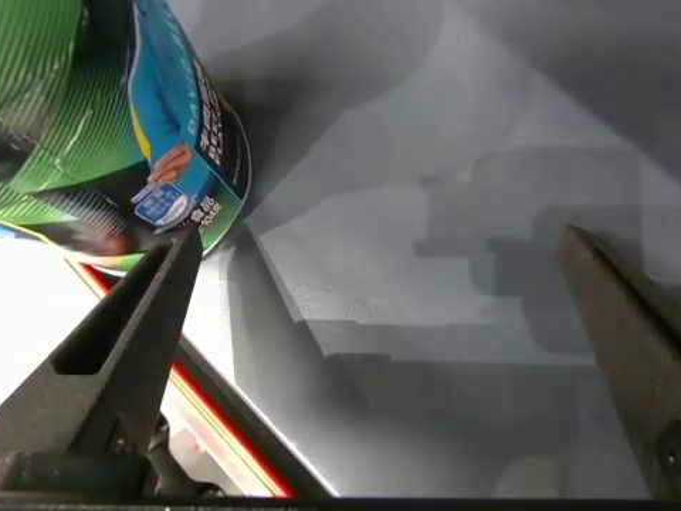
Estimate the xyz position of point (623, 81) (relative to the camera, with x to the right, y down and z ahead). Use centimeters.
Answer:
(8.7, -5.3, 14.3)

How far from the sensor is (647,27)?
14.5 cm

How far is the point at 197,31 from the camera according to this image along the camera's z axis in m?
0.160

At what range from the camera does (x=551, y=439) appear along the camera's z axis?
5.03 inches

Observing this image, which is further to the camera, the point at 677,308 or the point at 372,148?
the point at 372,148

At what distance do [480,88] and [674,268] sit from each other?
7.7cm

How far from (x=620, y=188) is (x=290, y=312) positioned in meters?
0.105

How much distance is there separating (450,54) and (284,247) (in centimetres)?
8.1

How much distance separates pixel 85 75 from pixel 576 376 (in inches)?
5.32

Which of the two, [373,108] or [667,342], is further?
[373,108]

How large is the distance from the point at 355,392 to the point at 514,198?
0.074 meters

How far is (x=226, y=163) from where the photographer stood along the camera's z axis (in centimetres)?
12.6

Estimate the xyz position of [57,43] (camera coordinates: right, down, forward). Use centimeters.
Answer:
(-4.2, -3.1, 6.9)

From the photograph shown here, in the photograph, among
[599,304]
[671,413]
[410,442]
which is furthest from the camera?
[410,442]

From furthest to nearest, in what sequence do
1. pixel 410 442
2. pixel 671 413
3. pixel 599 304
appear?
pixel 410 442
pixel 599 304
pixel 671 413

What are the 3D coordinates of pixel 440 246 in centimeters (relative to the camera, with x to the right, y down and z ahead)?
(3.0, -0.3, 13.9)

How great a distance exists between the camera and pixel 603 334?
0.334 ft

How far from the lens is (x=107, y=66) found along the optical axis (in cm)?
7.7

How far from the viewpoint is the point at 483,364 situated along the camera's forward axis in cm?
13.2

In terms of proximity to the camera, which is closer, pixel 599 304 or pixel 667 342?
pixel 667 342

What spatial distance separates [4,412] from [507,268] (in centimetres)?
12.1

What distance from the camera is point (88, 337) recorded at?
0.278 feet

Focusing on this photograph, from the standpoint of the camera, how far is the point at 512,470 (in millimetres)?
127
